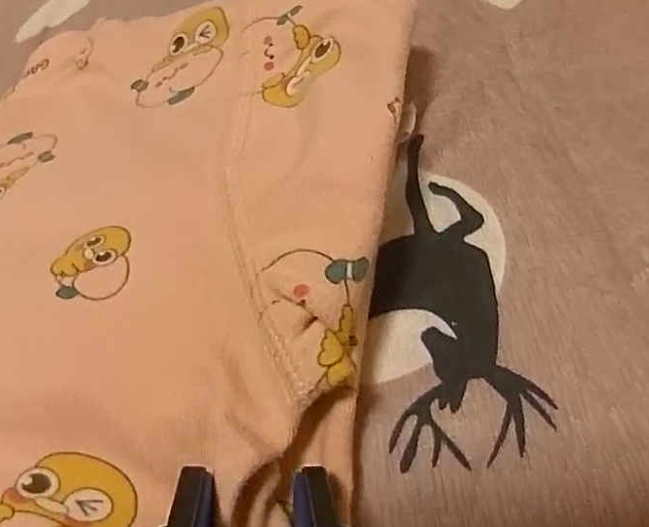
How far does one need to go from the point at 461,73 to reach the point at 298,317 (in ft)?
0.429

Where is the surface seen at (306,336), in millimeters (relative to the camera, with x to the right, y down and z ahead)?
(-4, 15, 124)

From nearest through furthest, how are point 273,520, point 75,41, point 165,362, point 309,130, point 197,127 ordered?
point 273,520
point 165,362
point 309,130
point 197,127
point 75,41

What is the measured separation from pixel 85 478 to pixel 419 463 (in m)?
0.074

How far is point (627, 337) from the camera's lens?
0.421ft

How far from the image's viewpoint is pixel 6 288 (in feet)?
0.513

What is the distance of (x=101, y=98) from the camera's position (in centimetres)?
22.8

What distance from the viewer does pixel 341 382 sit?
0.399 feet

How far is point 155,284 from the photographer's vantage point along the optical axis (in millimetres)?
143

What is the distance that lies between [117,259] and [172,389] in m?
0.044

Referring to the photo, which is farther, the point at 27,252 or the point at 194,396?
the point at 27,252

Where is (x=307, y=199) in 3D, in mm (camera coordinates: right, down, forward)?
(-4, -15, 144)

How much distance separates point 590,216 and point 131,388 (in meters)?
0.126

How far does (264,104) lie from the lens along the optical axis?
18.0cm

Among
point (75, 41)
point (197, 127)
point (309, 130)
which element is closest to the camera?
point (309, 130)

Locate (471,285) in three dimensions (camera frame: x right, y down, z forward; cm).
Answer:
(3.7, 0.5, 14.9)

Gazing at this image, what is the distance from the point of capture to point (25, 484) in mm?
121

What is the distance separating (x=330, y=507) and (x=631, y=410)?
0.072 meters

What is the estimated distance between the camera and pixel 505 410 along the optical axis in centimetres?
12.5

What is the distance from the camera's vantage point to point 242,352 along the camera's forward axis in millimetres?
126

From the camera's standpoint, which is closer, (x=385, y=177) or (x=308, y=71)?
(x=385, y=177)

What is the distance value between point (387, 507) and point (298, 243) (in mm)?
61

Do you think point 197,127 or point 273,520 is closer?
point 273,520
